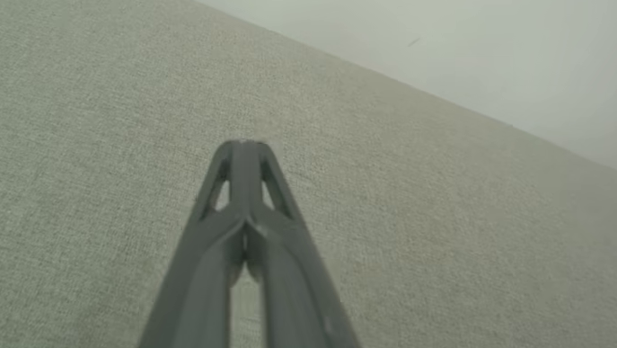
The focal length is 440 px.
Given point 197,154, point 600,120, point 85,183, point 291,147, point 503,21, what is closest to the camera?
point 85,183

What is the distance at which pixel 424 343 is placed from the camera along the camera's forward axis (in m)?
0.23

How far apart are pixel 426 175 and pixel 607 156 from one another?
2.210ft

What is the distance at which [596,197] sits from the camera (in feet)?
1.59

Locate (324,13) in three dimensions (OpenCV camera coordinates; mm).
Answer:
(25, -239, 646)

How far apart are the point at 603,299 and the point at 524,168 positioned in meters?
0.15

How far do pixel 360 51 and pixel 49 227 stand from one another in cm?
58.8

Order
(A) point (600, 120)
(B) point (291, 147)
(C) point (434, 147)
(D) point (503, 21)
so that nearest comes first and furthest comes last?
(B) point (291, 147) < (C) point (434, 147) < (D) point (503, 21) < (A) point (600, 120)

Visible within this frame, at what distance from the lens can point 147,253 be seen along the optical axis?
0.20 meters

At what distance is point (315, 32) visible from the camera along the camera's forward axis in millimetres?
662

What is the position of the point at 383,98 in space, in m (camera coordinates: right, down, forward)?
(0.070, -0.073, 0.430)

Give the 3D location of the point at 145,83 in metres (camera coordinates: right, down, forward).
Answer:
(-0.106, -0.060, 0.271)

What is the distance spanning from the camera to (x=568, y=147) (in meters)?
0.84

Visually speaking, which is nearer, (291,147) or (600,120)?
(291,147)

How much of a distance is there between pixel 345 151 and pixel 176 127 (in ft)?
0.41

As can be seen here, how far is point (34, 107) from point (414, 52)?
0.60m

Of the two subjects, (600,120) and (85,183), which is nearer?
(85,183)

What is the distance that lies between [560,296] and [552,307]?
0.02 m

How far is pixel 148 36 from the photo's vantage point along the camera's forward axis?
0.32 m

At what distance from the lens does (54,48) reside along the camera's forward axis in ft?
0.85

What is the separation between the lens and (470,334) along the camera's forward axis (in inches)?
9.99

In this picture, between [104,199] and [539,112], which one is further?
[539,112]

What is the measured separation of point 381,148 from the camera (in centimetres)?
34.7
